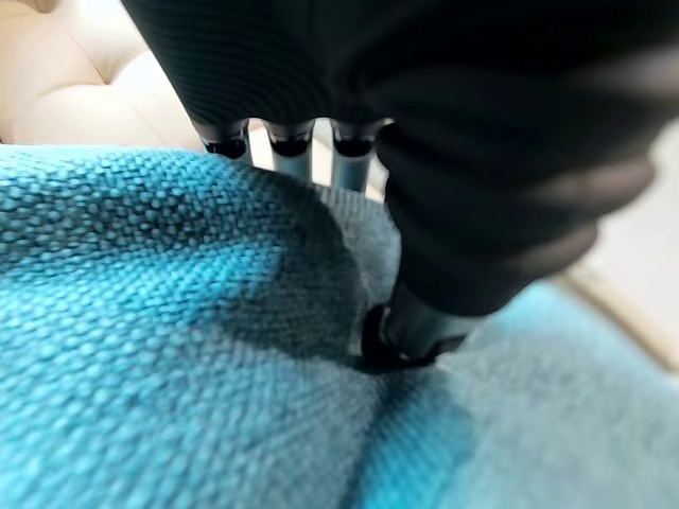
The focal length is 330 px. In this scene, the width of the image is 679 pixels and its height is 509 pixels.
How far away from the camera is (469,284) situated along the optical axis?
0.241 ft

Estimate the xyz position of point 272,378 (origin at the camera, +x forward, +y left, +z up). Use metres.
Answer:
(0.086, 0.019, -0.027)

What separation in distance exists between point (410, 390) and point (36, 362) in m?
0.10

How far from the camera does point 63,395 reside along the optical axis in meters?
0.06

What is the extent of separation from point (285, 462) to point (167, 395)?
0.03 metres

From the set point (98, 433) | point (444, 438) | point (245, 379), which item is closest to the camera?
point (98, 433)

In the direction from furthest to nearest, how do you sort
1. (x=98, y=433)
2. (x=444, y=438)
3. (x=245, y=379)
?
(x=444, y=438) > (x=245, y=379) > (x=98, y=433)

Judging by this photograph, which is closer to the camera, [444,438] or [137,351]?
[137,351]

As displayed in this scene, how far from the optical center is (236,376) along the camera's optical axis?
0.261 feet

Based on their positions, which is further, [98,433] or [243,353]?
[243,353]

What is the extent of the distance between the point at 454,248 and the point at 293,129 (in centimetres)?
7.1

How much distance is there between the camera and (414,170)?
6.2 cm

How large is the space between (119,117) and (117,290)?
15.49 inches

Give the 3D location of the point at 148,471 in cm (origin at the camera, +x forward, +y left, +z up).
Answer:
(6.1, 3.6, -3.6)

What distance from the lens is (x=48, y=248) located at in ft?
0.24

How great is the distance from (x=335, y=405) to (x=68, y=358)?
6.3cm

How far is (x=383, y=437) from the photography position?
0.336ft

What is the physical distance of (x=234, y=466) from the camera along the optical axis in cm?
7.0

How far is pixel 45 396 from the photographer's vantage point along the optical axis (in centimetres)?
6.0

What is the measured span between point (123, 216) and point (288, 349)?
0.05 m

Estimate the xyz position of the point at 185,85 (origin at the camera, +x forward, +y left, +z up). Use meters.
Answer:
(0.081, 0.039, 0.046)

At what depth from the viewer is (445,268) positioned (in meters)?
0.07

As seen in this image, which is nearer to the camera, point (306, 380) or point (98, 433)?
point (98, 433)
